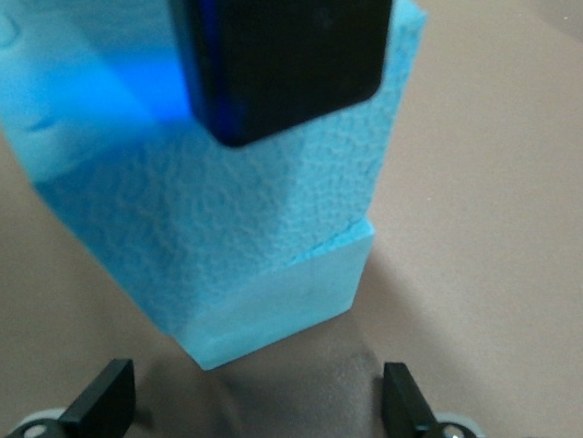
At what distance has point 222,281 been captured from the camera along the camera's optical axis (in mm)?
99

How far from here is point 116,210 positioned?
0.064 metres

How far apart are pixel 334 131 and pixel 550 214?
0.157m

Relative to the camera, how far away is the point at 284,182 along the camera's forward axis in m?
0.078

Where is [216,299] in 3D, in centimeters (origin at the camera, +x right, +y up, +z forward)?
(-1.9, -2.0, 10.5)

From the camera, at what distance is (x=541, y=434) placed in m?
0.144

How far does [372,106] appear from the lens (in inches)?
2.94

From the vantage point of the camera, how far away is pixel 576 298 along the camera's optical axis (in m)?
0.168

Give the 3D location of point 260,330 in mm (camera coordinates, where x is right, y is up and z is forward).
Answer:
(-10, -36, 138)

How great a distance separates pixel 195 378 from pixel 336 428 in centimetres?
5.2

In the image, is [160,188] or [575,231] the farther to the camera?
[575,231]

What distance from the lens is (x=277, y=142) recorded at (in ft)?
0.225

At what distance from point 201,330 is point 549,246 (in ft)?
0.490

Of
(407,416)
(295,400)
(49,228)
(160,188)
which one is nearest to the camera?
(160,188)

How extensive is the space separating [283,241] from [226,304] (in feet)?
0.089

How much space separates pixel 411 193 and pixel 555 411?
0.322ft

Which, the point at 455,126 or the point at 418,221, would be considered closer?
the point at 418,221

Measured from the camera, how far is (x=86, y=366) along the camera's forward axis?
0.153 meters

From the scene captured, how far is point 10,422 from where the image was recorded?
0.144 metres

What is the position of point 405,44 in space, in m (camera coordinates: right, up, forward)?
(0.018, 0.027, 0.066)

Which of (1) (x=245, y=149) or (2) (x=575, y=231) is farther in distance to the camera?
(2) (x=575, y=231)

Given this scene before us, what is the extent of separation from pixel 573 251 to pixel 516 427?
3.12 inches

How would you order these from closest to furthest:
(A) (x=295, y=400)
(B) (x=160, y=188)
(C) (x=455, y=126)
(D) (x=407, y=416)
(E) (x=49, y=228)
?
(B) (x=160, y=188), (D) (x=407, y=416), (A) (x=295, y=400), (E) (x=49, y=228), (C) (x=455, y=126)
